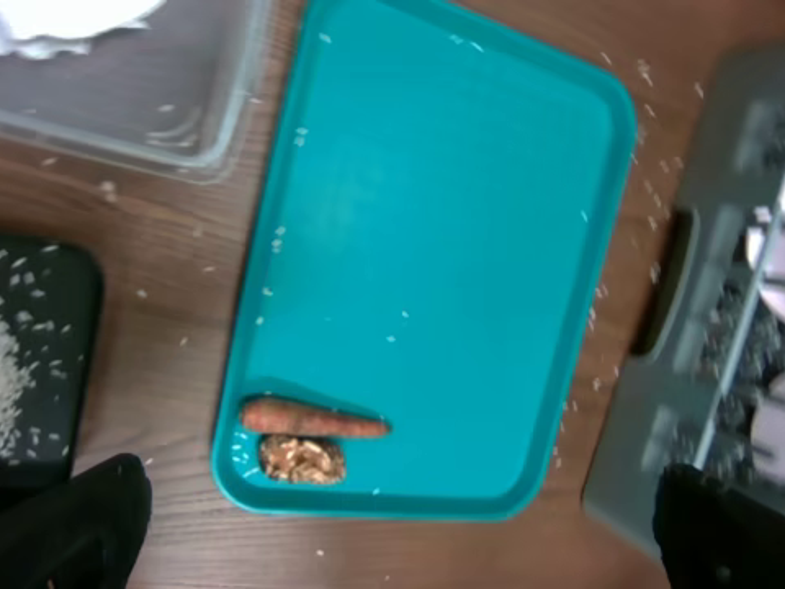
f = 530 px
Expressed in the hand's own frame, the displacement to the white napkin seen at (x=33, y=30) is 20.2 centimeters left, 7.6 centimeters up and 24.9 centimeters forward.
The horizontal offset in the image from the tool tip to the teal tray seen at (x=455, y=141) is 4.1 centimeters right.
The depth of the teal tray is 43.1 centimeters.
